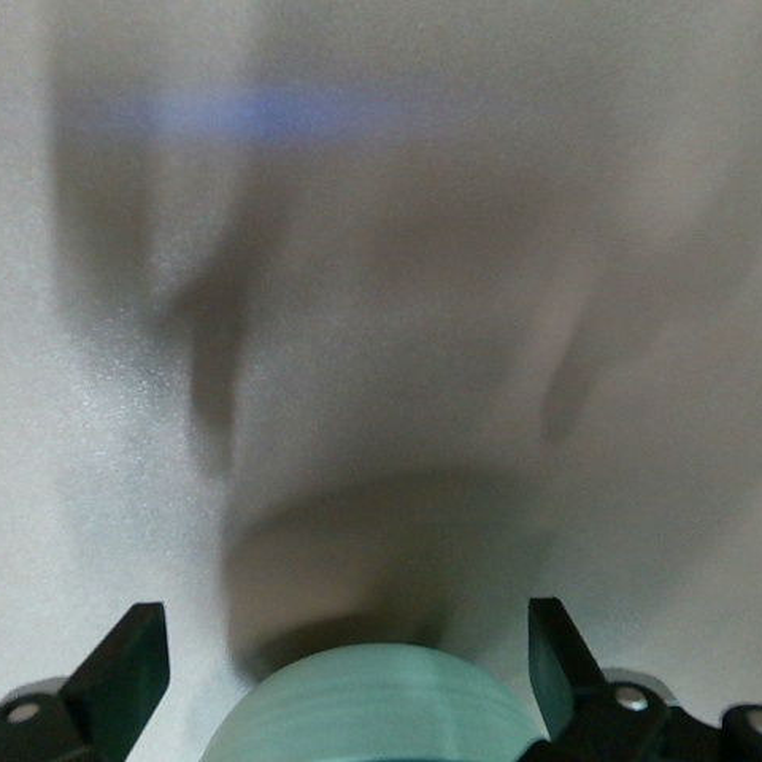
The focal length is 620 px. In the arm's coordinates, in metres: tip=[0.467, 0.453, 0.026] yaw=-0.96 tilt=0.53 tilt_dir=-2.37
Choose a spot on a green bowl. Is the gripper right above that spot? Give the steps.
Green bowl: at (378, 702)
Where the gripper would land: (345, 531)
Gap right in the picture: about 0.006 m
Gap up in the picture: about -0.025 m
Picture right, in the arm's axes = (cos(yaw), sin(yaw)) = (cos(-0.96), sin(-0.96)) = (0.574, -0.819)
Picture up, in the arm's axes = (-sin(yaw), cos(yaw)) = (0.819, 0.574)
Move = gap right * picture right + gap up * picture up = 0.006 * (0.574, -0.819) + (-0.025) * (0.819, 0.574) = (-0.017, -0.019) m
Target = tip + move = (0.467, 0.453) + (-0.017, -0.019) = (0.450, 0.434) m
Length of the move = sqrt((-0.017)^2 + (-0.019)^2) = 0.025 m
Lined up (within 0.02 m)? 0.025 >= 0.02, so no
